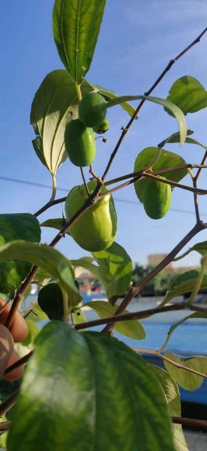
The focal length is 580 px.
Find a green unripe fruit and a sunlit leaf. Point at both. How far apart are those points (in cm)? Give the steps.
Green unripe fruit: at (92, 219), depth: about 33.6 cm
Sunlit leaf: at (119, 326), depth: about 39.1 cm
Gap across the image: about 7.4 cm
Depth gap = 39.1 - 33.6 = 5.5 cm
Distance = sqrt(gap across the image^2 + depth gap^2) = sqrt(7.4^2 + 5.5^2) = 9.2 cm
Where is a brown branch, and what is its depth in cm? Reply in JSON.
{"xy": [154, 272], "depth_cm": 34.0}
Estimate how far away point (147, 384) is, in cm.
24.1
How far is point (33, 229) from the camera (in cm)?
30.7
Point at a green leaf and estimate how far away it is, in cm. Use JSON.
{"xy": [54, 116], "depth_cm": 37.3}
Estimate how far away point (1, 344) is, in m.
0.319
